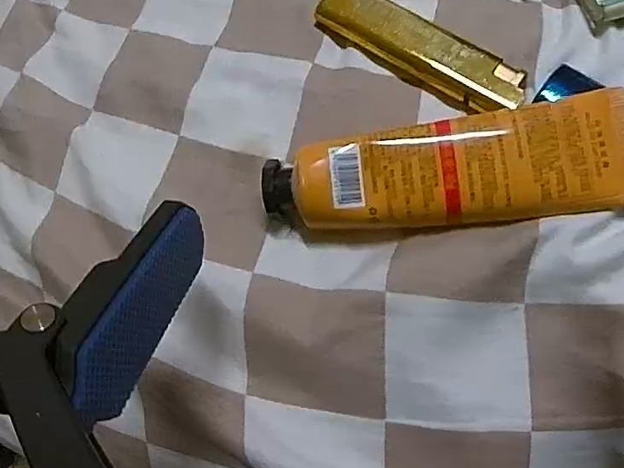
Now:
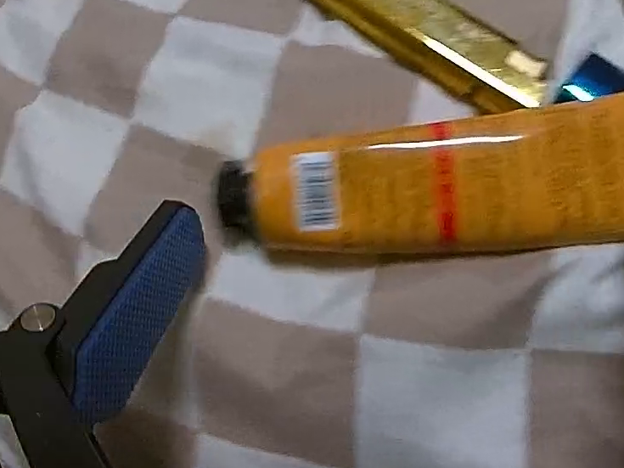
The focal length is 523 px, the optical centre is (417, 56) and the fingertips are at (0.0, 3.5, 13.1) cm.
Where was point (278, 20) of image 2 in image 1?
[302, 49]
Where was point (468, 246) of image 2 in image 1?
[469, 217]
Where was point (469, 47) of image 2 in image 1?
[461, 63]
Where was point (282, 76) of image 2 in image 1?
[308, 93]
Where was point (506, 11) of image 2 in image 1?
[490, 34]
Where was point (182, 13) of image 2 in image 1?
[218, 45]
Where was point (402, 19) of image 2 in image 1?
[406, 44]
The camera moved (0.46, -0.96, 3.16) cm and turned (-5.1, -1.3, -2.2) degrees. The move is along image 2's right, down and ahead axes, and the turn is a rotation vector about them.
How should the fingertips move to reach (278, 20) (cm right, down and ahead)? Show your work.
In image 1: (302, 49)
Lens distortion: small
Without the rotation = (302, 49) rotated by (5.1, 1.3, 2.2) degrees = (315, -2)
Parallax in x = 315 − 278 = 37 px
Pixels from centre = 315 − 417 = -102 px
Depth = (focal length × move right − pixels from centre × move ahead) ÷ parallax = (523 × 0.46 − (-102) × 3.16) ÷ 37 = (240.58 − (-322.32)) ÷ 37 = 562.9 ÷ 37 = 15.2 cm
Right of the camera ≈ -4.2 cm
Down from the camera ≈ -1.1 cm
From the fingertips = (right, down, depth) − fingertips = (-4.2, -1.1, 15.2) − (0.0, 3.5, 13.1) = (-4.2, -4.6, 2.1) cm
Between the fingers? no
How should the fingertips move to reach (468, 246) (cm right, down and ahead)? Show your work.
In image 1: (469, 217)
Lens distortion: small
Without the rotation = (469, 217) rotated by (5.1, 1.3, 2.2) degrees = (474, 170)
Parallax in y = 170 − 246 = -76 px
Pixels from centre = 170 − 56 = 114 px
Depth = (focal length × move down − pixels from centre × move ahead) ÷ parallax = (523 × (-0.96) − 114 × 3.16) ÷ (-76) = (-502.08 − 360.24) ÷ (-76) = -862.32 ÷ (-76) = 11.3 cm
Right of the camera ≈ 1.1 cm
Down from the camera ≈ 4.3 cm
From the fingertips = (right, down, depth) − fingertips = (1.1, 4.3, 11.3) − (0.0, 3.5, 13.1) = (1.1, 0.8, -1.8) cm
Between the fingers? yes
